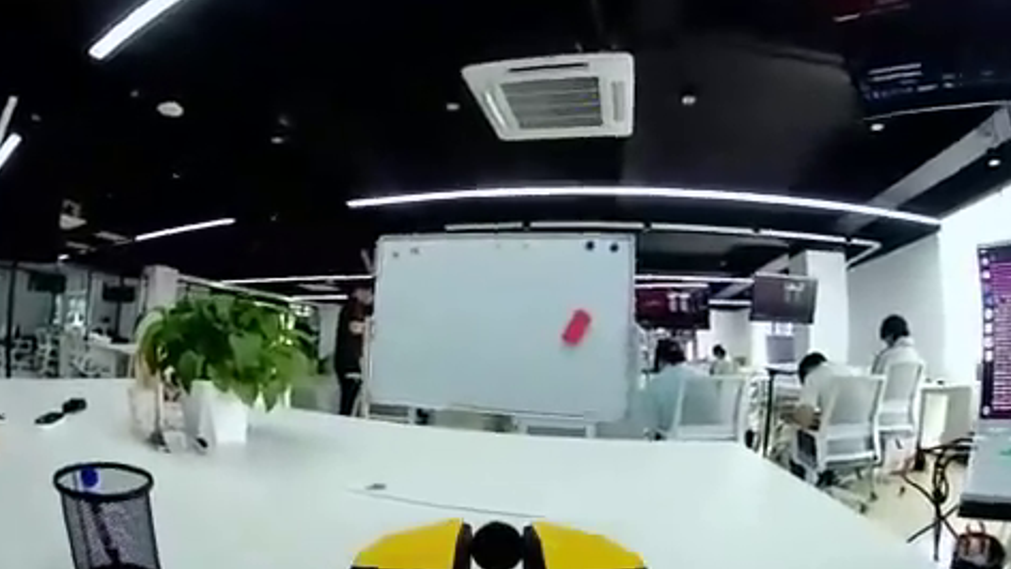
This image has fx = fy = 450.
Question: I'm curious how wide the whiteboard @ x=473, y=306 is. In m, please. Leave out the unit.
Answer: 0.59

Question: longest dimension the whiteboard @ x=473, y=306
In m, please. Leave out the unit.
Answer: 0.90

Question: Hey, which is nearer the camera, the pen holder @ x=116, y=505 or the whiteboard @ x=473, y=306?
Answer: pen holder

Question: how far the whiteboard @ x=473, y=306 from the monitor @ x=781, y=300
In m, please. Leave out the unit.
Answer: 2.63

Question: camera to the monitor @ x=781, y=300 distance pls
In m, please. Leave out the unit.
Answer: 2.83

